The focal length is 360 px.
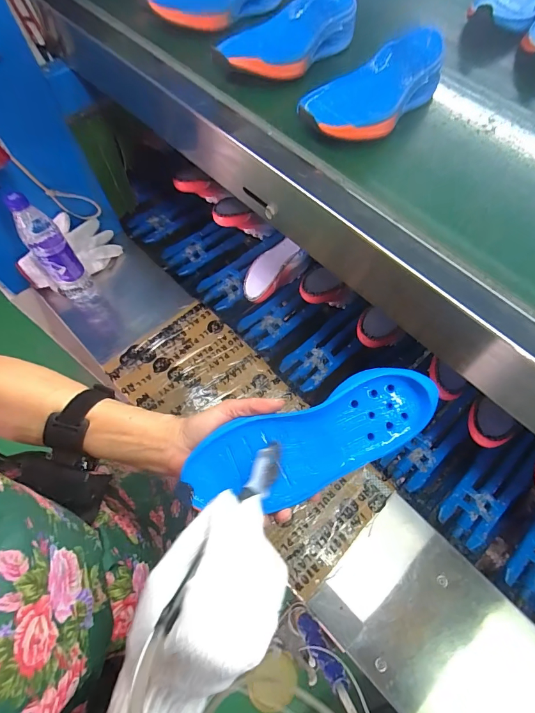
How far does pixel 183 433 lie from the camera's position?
0.342 m

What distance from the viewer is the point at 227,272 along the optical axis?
88.5 centimetres

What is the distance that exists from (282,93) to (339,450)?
0.483 metres

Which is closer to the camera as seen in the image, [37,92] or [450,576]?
[450,576]

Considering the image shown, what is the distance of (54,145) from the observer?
735 millimetres

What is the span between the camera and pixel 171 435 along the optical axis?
0.345m

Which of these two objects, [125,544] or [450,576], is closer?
[125,544]

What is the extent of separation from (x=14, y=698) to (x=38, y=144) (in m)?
0.812

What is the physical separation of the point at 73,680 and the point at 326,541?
1.356ft

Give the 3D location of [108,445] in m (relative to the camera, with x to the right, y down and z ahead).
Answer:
(-0.150, 0.088, 0.347)

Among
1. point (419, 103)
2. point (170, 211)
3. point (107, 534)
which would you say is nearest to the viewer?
point (107, 534)

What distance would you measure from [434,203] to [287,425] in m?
0.292

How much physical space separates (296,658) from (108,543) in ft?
1.280

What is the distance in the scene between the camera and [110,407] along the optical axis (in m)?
0.359

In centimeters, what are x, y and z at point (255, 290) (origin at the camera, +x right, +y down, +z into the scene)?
(-2.1, -14.0, 82.7)

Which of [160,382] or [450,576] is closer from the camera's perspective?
[450,576]

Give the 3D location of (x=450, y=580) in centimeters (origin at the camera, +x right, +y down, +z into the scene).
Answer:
(29.7, 36.5, 51.6)

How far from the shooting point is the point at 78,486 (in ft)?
1.134

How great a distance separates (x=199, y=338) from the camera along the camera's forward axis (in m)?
0.760

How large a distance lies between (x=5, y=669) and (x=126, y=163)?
3.104ft

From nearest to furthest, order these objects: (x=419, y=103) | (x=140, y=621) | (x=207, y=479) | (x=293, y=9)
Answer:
(x=140, y=621)
(x=207, y=479)
(x=419, y=103)
(x=293, y=9)

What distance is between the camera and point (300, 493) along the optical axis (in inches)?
12.48

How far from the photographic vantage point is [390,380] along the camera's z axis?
12.48 inches
